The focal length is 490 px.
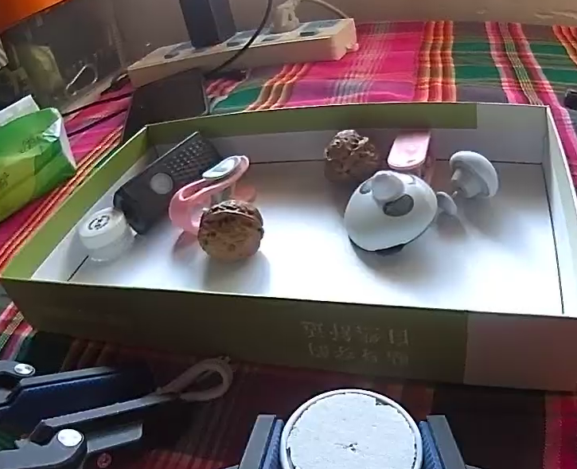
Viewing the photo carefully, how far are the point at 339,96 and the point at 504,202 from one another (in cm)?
18.2

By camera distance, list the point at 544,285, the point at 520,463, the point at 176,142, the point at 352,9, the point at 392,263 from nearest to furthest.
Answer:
the point at 520,463 → the point at 544,285 → the point at 392,263 → the point at 176,142 → the point at 352,9

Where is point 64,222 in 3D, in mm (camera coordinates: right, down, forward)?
(-120, -10, 243)

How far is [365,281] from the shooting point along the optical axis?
19.6 cm

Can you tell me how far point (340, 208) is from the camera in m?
0.239

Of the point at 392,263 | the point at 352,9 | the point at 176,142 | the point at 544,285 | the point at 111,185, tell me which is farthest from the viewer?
the point at 352,9

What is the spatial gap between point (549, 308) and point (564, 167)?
58 millimetres

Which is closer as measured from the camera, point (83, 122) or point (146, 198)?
point (146, 198)

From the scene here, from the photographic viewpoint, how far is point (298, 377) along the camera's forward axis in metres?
0.166

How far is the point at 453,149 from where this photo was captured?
9.77 inches

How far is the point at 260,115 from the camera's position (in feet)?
0.906

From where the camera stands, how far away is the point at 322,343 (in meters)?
0.153

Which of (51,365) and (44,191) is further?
(44,191)

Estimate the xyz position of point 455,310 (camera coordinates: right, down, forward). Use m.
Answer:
(0.045, 0.020, 0.127)

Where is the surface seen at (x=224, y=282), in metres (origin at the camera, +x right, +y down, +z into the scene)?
(-0.028, 0.021, 0.216)

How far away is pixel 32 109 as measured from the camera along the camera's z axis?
0.360 metres

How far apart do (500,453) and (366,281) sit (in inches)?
3.54

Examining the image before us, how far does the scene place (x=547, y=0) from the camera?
478 mm

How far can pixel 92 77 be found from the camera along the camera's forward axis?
0.627 meters

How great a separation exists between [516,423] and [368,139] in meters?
0.156

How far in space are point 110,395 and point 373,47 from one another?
0.421 metres

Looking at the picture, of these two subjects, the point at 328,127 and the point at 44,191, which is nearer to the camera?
the point at 328,127

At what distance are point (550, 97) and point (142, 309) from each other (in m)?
0.306
